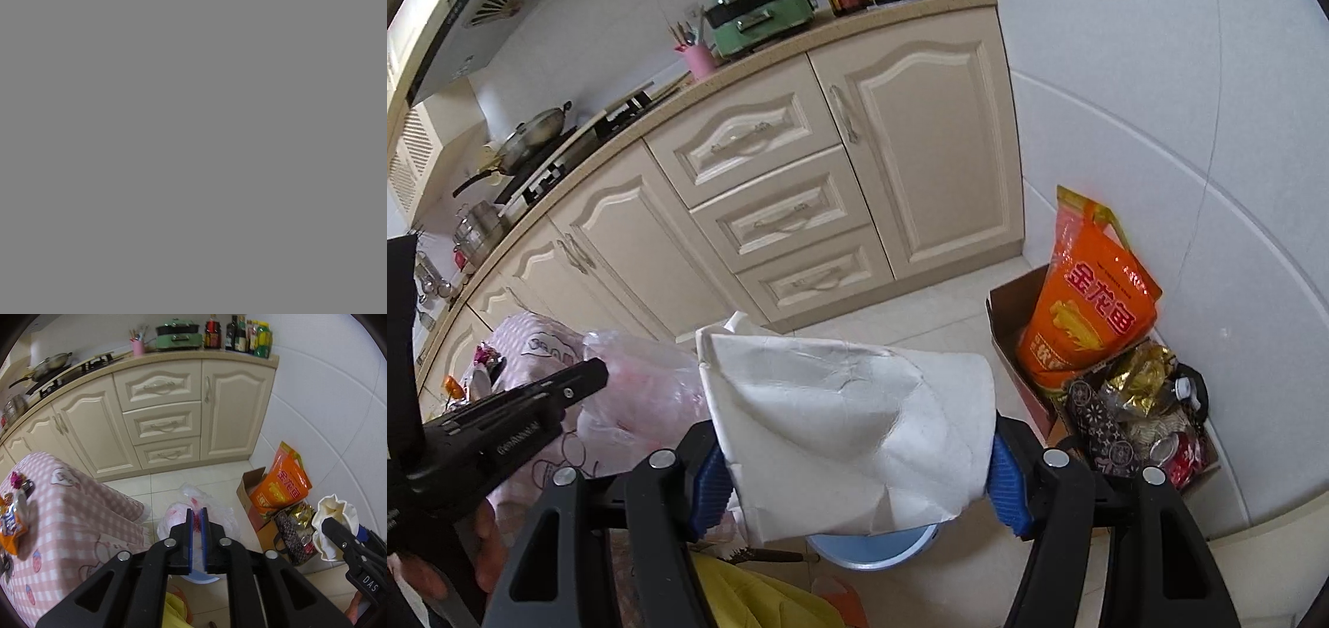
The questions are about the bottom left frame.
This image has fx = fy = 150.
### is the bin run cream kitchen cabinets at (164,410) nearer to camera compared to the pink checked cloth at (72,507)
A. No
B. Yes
A.

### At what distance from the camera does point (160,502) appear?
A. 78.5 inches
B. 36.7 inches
B.

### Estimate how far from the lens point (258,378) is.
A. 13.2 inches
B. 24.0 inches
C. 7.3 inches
B.

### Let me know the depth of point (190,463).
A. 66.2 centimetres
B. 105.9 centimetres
B.

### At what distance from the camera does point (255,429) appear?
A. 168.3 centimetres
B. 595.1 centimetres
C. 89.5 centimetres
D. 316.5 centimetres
C.

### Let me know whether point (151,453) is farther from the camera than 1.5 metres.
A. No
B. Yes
A.

